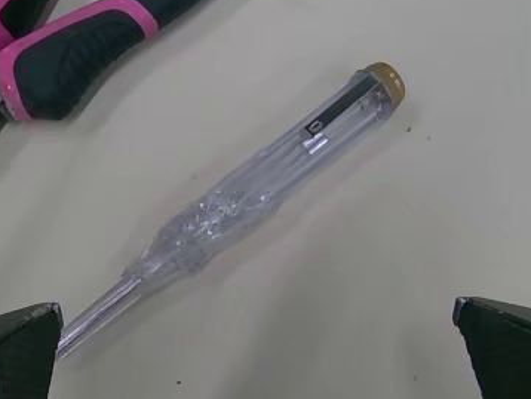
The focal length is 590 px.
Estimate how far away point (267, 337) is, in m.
0.141
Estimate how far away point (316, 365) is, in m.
0.138
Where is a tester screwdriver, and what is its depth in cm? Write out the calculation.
Pixel: (245, 196)
Opposite edges: (209, 190), (243, 233)
Size in pixels = √((243 - 209)² + (233 - 190)²) = 55 px
Real size ≈ 1.4 cm
Distance from the camera = focal length × real size / size in pixels = 590 × 1.4 / 55 = 15.0 cm
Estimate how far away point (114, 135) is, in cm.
16.0
